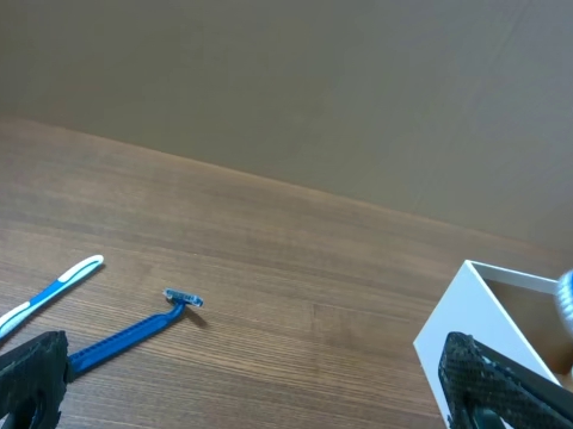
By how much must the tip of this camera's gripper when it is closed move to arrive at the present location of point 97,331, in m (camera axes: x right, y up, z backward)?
(-0.138, -0.057, -0.193)

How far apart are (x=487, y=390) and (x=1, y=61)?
27.60 inches

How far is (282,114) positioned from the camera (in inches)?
23.01

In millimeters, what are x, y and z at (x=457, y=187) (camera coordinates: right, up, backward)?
(275, 43, -646)

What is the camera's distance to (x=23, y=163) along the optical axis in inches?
18.26

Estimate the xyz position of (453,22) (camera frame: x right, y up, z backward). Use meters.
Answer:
(0.219, 0.255, -0.526)

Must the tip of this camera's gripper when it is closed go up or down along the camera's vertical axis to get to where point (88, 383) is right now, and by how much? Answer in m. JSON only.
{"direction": "down", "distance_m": 0.081}

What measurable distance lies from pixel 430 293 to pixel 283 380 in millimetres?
244

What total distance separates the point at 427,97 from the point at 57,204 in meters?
0.511

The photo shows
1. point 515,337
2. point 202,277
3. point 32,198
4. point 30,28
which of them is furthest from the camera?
point 30,28

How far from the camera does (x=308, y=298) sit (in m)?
0.397

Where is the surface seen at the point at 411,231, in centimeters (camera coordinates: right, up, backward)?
(18.9, -2.6, -60.6)

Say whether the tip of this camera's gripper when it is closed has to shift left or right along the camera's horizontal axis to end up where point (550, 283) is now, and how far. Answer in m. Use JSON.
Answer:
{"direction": "right", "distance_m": 0.237}

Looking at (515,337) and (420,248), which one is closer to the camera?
(515,337)

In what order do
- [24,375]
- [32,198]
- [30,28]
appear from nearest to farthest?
1. [24,375]
2. [32,198]
3. [30,28]

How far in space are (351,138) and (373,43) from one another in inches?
5.37

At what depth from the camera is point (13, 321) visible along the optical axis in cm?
26.4

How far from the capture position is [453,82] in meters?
0.565

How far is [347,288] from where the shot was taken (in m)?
0.431

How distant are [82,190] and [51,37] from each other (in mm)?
250

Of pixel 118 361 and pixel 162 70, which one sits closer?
pixel 118 361

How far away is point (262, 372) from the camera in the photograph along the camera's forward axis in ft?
0.994

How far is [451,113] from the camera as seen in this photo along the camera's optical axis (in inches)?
23.08

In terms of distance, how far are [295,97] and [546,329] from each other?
411 millimetres

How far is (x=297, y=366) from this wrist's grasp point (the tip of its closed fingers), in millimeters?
242

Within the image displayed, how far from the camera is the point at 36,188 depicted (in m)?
0.427

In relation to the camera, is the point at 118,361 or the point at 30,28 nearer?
the point at 118,361
